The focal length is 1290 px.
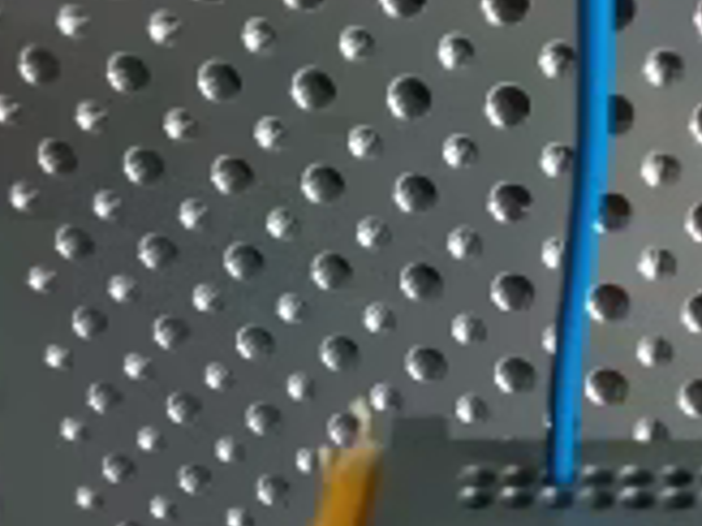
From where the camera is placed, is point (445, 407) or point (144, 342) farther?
point (144, 342)

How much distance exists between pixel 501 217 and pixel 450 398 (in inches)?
1.85

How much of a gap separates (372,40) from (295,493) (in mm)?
115

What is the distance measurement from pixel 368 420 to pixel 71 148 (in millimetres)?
86

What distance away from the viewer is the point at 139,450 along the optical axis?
324mm

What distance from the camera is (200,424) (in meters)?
0.314

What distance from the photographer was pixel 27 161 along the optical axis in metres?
0.298

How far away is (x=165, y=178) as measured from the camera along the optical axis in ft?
0.939

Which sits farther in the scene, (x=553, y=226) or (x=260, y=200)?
(x=260, y=200)

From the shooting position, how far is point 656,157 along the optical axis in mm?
243

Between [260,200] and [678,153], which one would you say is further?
[260,200]

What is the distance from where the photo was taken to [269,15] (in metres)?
0.260

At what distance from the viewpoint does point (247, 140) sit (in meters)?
0.275

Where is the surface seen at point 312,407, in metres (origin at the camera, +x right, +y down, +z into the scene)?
(-0.009, 0.033, 0.300)

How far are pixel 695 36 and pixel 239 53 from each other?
91 mm

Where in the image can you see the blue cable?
[587,84]

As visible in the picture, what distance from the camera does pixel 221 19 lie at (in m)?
0.265

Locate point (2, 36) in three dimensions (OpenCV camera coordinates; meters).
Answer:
(-0.070, -0.046, 0.286)
